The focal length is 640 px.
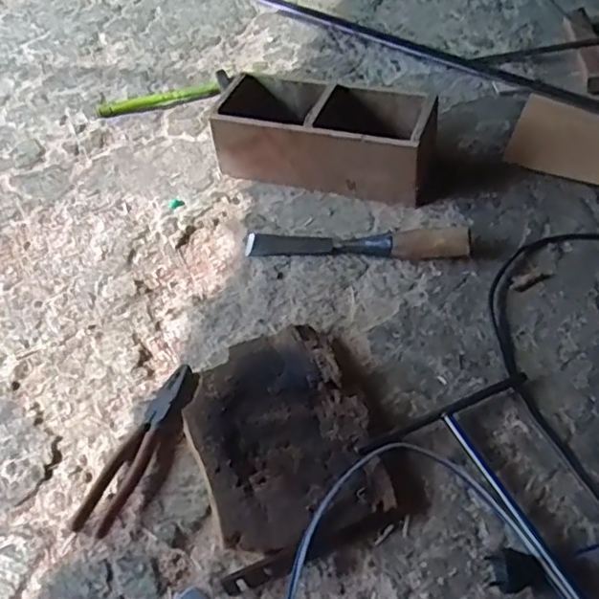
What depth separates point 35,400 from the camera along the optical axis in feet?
2.384

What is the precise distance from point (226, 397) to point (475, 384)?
262 mm

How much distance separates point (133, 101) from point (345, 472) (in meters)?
0.815

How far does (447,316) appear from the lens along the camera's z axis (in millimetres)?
739

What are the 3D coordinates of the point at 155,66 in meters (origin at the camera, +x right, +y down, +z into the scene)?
(-0.274, -0.444, 1.217)

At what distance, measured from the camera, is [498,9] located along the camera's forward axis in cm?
121.3

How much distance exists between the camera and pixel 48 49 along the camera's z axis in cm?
126.6

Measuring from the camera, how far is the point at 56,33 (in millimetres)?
1314

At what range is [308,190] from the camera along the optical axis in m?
0.908

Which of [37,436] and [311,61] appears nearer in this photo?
[37,436]

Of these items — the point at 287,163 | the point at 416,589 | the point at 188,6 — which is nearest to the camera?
the point at 416,589

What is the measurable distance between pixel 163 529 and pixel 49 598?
0.368ft

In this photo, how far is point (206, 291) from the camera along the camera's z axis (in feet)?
2.687

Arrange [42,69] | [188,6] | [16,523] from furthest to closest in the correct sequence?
[188,6] → [42,69] → [16,523]

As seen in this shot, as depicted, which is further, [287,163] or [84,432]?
[287,163]

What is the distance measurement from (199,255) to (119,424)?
0.903 ft

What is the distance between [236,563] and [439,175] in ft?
1.843

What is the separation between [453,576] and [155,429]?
32.0 cm

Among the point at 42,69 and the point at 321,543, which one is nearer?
the point at 321,543

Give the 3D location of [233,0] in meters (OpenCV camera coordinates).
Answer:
(-0.140, -0.637, 1.361)

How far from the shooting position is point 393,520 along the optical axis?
0.586 m

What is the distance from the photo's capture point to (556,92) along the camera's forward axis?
100.9cm

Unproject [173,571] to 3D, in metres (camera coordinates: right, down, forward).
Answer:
(-0.114, 0.246, 0.578)
